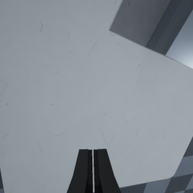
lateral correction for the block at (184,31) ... right
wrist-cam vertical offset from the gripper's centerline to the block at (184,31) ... up by 71 mm
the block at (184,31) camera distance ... 161 mm
